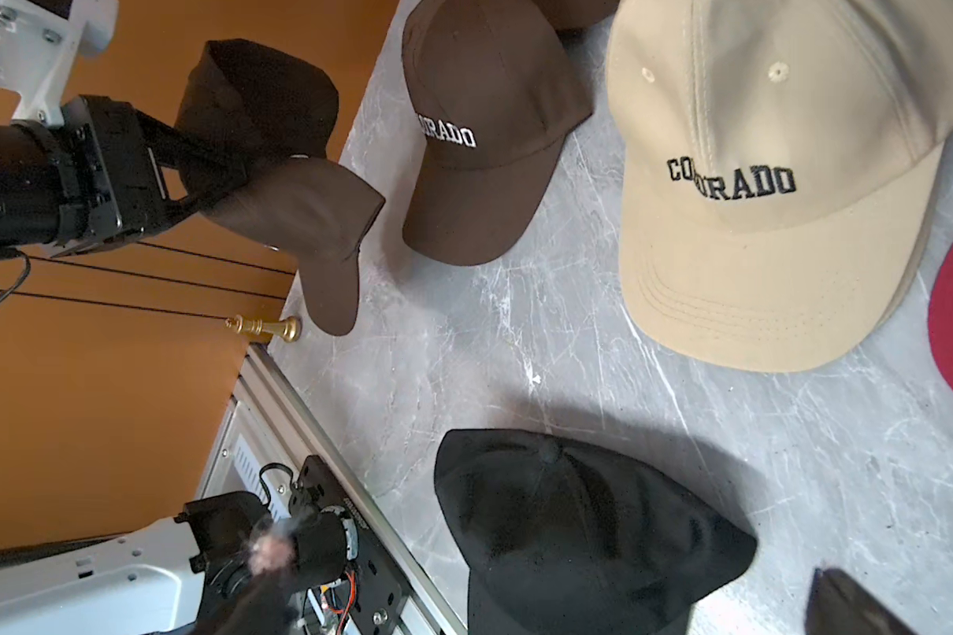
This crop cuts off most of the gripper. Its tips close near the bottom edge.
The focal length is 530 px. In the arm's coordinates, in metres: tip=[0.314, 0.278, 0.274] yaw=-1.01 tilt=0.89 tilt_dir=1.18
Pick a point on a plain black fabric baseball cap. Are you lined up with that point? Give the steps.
Plain black fabric baseball cap: pixel (591, 548)
Spot straight below the gripper: (817, 485)
Error right in the picture ≈ -0.107 m
Error up in the picture ≈ -0.033 m
Picture right, in the arm's axes = (cos(yaw), sin(yaw)) = (cos(-1.01), sin(-1.01)) = (0.532, -0.847)
Picture up, in the arm's axes = (-sin(yaw), cos(yaw)) = (0.847, 0.532)
Move = error right × picture right + error up × picture up = -0.107 × (0.532, -0.847) + (-0.033) × (0.847, 0.532) = (-0.085, 0.073) m
New position = tip + move = (0.314, 0.278) + (-0.085, 0.073) = (0.229, 0.351) m
Distance to move = √((-0.085)² + 0.073²) = 0.112 m
Lined up (within 0.02 m)? 0.112 ≥ 0.02, so no
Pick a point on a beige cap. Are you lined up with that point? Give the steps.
Beige cap: pixel (823, 16)
Spot straight below the gripper: (817, 485)
Error right in the picture ≈ 0.038 m
Error up in the picture ≈ 0.194 m
Picture right, in the arm's axes = (cos(yaw), sin(yaw)) = (cos(-1.01), sin(-1.01)) = (0.532, -0.847)
Picture up, in the arm's axes = (-sin(yaw), cos(yaw)) = (0.847, 0.532)
Move = error right × picture right + error up × picture up = 0.038 × (0.532, -0.847) + 0.194 × (0.847, 0.532) = (0.185, 0.071) m
New position = tip + move = (0.314, 0.278) + (0.185, 0.071) = (0.499, 0.349) m
Distance to move = √(0.185² + 0.071²) = 0.198 m
Lined up (within 0.02 m)? 0.198 ≥ 0.02, so no
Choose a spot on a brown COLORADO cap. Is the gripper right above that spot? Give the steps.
Brown COLORADO cap: pixel (261, 101)
Spot straight below the gripper: (817, 485)
Error right in the picture ≈ -0.318 m
Error up in the picture ≈ 0.244 m
Picture right, in the arm's axes = (cos(yaw), sin(yaw)) = (cos(-1.01), sin(-1.01)) = (0.532, -0.847)
Picture up, in the arm's axes = (-sin(yaw), cos(yaw)) = (0.847, 0.532)
Move = error right × picture right + error up × picture up = -0.318 × (0.532, -0.847) + 0.244 × (0.847, 0.532) = (0.037, 0.399) m
New position = tip + move = (0.314, 0.278) + (0.037, 0.399) = (0.351, 0.677) m
Distance to move = √(0.037² + 0.399²) = 0.401 m
Lined up (within 0.02 m)? 0.401 ≥ 0.02, so no
